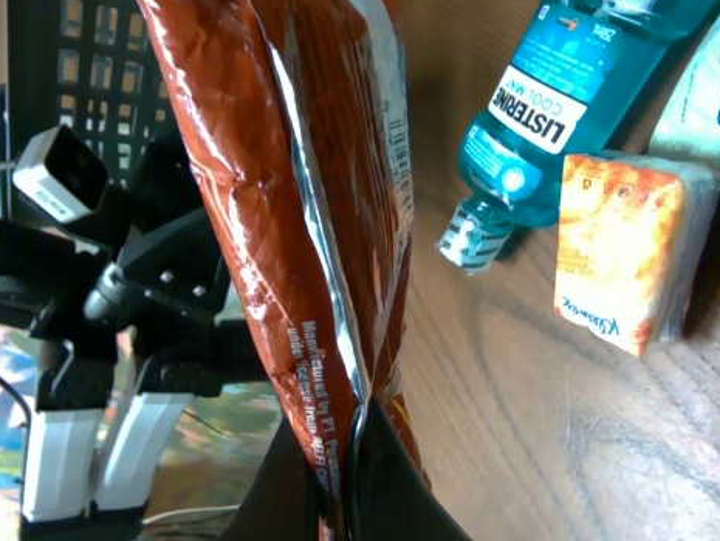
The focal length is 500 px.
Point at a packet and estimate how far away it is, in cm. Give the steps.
Position in the image: (640, 200)
Opposite edges: (620, 345), (643, 156)
Size in the image = √((643 - 620)² + (345 - 156)²) = 190 px
Actual size ≈ 7.4 cm
Distance from the camera = focal length × actual size / size in the image = 500 × 7.4 / 190 = 19.5 cm
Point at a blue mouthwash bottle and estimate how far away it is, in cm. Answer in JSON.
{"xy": [604, 28], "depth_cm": 20.5}
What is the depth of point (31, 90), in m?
0.355
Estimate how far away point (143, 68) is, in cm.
38.2
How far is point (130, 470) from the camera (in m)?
0.478
